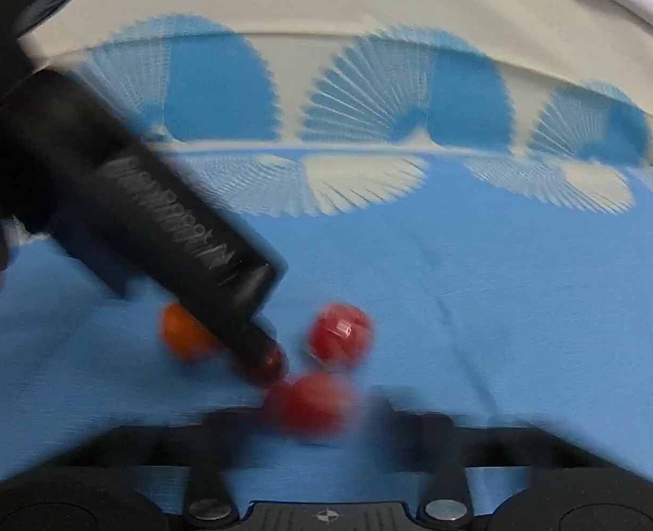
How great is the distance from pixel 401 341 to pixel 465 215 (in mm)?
166

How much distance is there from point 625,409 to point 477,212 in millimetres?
207

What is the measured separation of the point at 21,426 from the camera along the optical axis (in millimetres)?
137

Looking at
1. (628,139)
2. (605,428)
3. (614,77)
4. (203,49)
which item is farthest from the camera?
(628,139)

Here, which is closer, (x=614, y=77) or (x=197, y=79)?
(x=197, y=79)

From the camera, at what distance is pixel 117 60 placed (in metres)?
0.370

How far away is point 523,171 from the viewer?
421 mm

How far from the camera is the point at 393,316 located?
0.208 metres

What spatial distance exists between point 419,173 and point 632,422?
306 mm

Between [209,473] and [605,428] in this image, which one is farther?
[605,428]

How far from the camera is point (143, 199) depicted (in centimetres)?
6.4

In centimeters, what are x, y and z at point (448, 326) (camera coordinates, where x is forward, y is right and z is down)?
(20.1, 6.4, 3.1)

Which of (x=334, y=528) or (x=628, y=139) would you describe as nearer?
(x=334, y=528)

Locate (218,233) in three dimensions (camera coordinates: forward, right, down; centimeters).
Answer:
(7.2, -2.0, -0.6)

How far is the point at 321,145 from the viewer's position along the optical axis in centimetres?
44.5

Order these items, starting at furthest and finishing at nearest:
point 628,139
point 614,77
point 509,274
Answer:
point 628,139 > point 614,77 > point 509,274

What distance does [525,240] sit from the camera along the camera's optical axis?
0.923 feet

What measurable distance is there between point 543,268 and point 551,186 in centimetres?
19.1

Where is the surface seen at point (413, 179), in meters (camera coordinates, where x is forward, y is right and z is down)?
(0.376, 0.084, -0.084)

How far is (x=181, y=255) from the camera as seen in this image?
6.8 centimetres

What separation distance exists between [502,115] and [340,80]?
0.703 ft

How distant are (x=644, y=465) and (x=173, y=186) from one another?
20.0cm

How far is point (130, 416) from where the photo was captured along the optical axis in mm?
151
